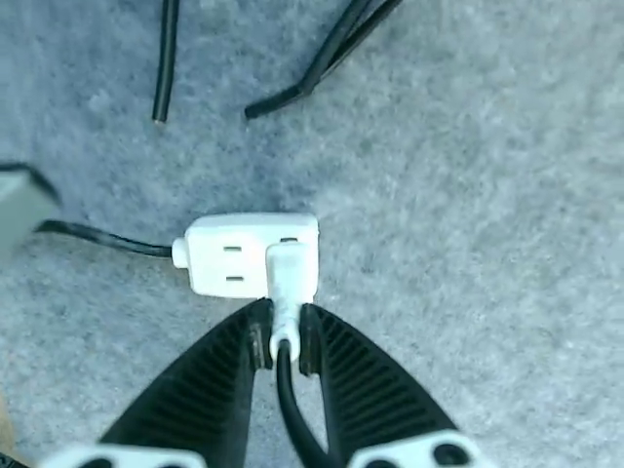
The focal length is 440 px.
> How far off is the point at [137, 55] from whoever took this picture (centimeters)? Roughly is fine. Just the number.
18
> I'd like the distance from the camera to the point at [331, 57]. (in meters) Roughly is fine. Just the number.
0.17
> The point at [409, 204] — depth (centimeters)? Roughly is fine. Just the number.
19
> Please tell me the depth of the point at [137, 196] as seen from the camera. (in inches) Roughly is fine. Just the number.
8
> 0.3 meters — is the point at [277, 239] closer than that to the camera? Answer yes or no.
yes
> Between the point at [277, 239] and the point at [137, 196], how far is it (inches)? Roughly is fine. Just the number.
3
